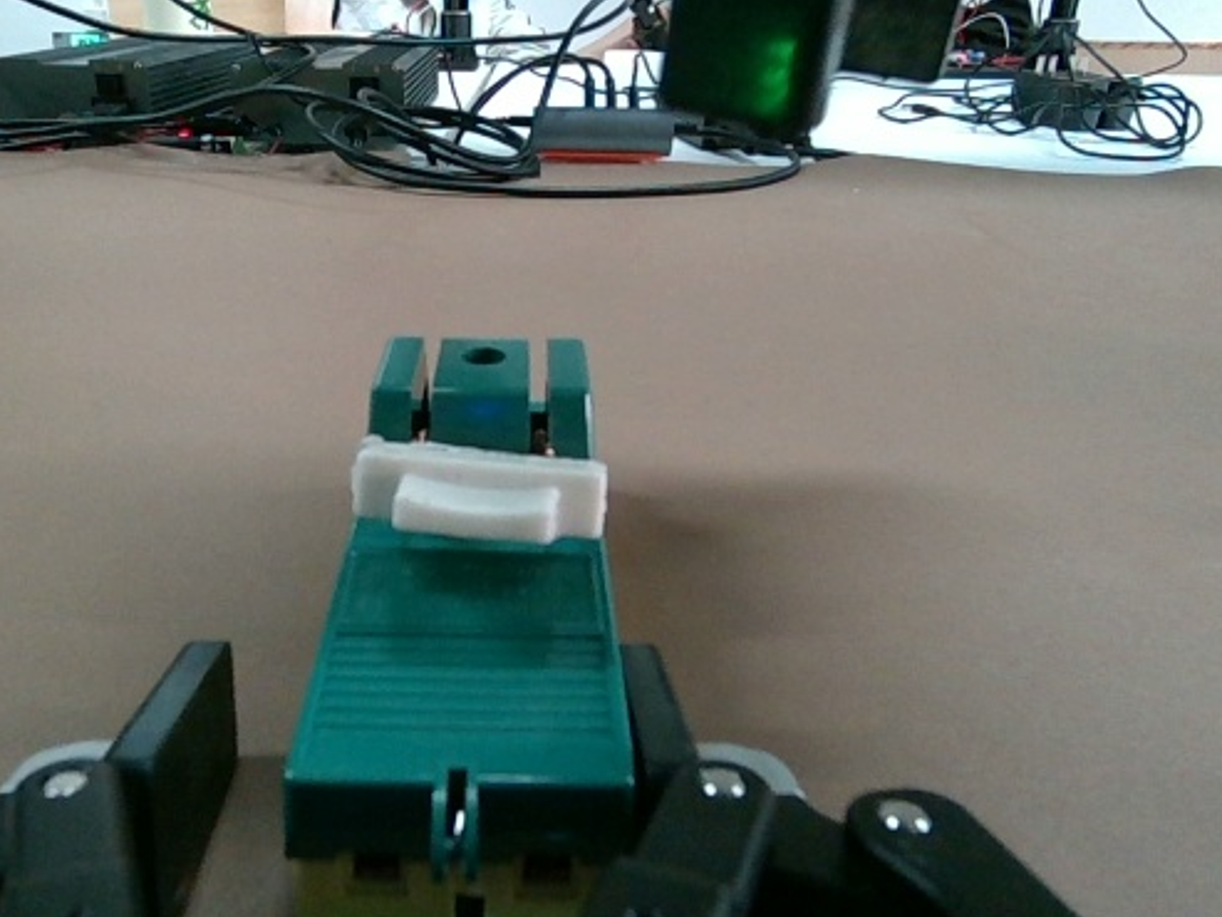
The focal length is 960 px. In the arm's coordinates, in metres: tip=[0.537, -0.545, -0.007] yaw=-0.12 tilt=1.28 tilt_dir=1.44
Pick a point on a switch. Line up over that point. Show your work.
Switch: at (464, 628)
Spot straight below the gripper: (437, 729)
Error right in the picture ≈ 0.005 m
Error up in the picture ≈ -0.014 m (as if seen from straight overhead; perspective puts the point's pixel above the landing spot)
Picture right, in the arm's axes = (cos(yaw), sin(yaw)) = (cos(-0.12), sin(-0.12)) = (0.993, -0.120)
Picture up, in the arm's axes = (-sin(yaw), cos(yaw)) = (0.120, 0.993)
Move = error right × picture right + error up × picture up = 0.005 × (0.993, -0.120) + (-0.014) × (0.120, 0.993) = (0.003, -0.015) m
Goal = tip + move = (0.537, -0.545) + (0.003, -0.015) = (0.540, -0.560) m
Distance to move = √(0.003² + (-0.015)²) = 0.015 m
Lined up before the move (within 0.02 m)? 0.015 < 0.02, so yes
